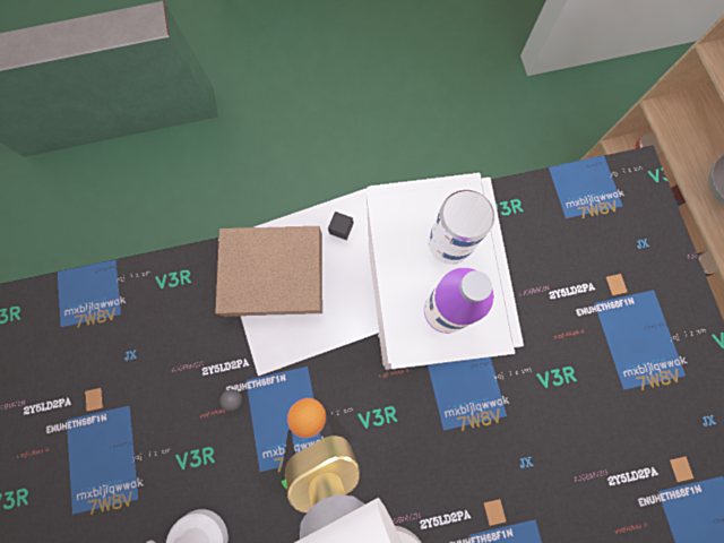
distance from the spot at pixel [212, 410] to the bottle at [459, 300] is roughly sixty-five centimetres
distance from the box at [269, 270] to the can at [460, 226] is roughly fifty centimetres
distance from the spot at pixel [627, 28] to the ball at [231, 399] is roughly one hundred ninety-nine centimetres
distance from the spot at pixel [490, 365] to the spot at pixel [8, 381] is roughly one hundred one centimetres
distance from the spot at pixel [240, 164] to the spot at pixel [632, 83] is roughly one hundred seventy-two centimetres
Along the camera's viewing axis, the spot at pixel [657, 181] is ninety-nine centimetres out.
